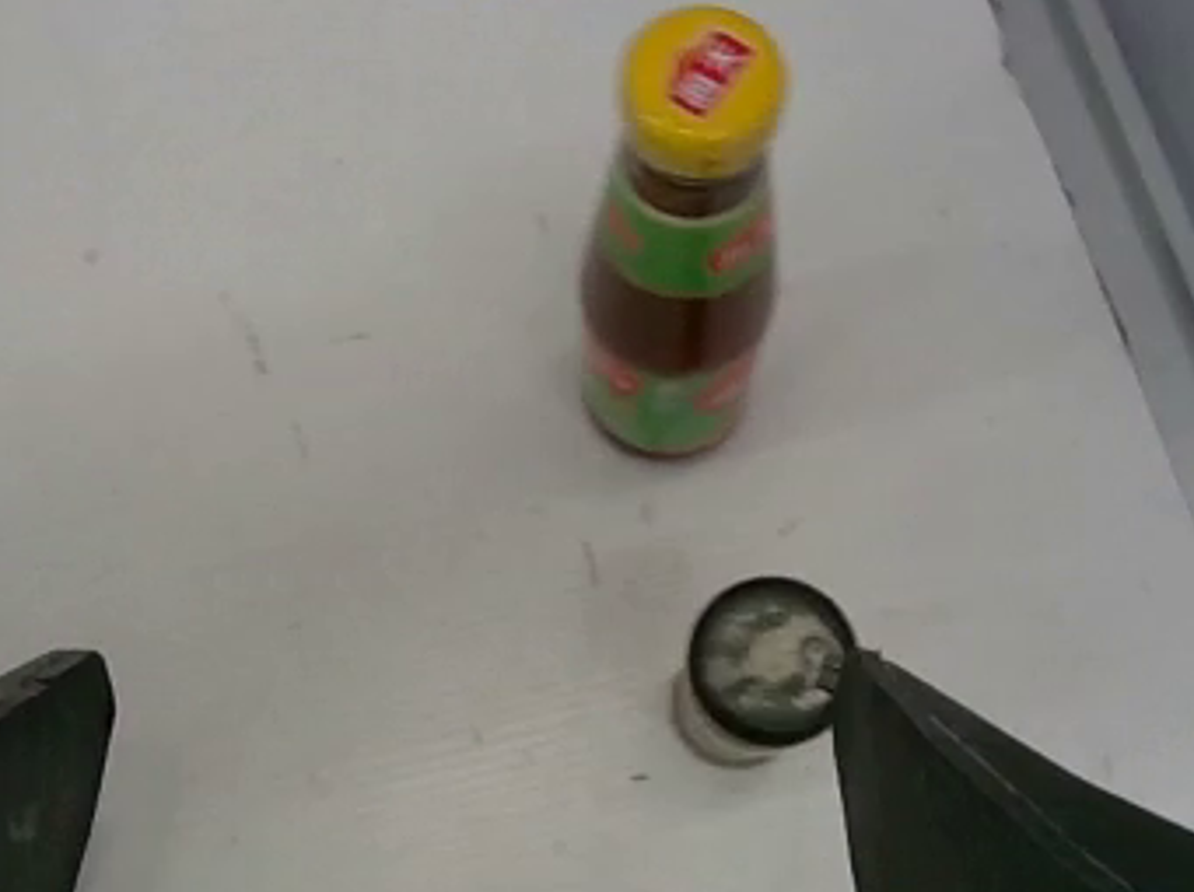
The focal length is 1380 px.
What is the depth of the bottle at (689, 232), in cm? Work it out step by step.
True size: about 4.1 cm
Opposite edges: (592, 228), (770, 236)
Size in the image = sqrt((770 - 592)^2 + (236 - 228)^2) = 178 px
Depth = focal length * true size / size in the image = 1380 * 4.1 / 178 = 31.8 cm
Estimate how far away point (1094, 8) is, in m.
0.491
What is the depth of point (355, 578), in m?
0.443
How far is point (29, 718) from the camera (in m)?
0.127
